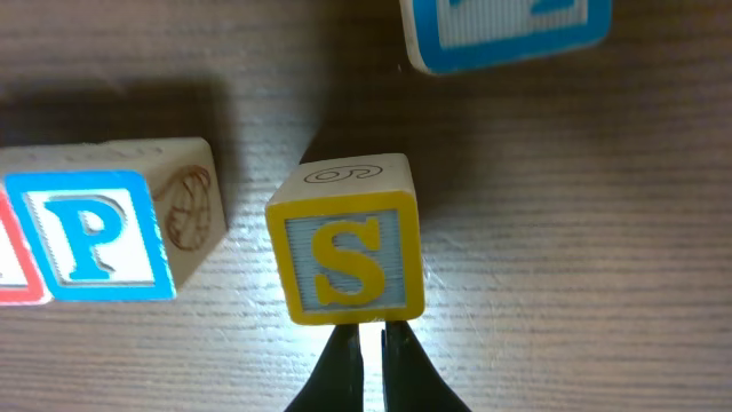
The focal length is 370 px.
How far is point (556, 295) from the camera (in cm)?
11.1
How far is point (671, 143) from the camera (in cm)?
9.3
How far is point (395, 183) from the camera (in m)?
0.08
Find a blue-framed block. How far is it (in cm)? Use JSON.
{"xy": [24, 183], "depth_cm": 7.3}
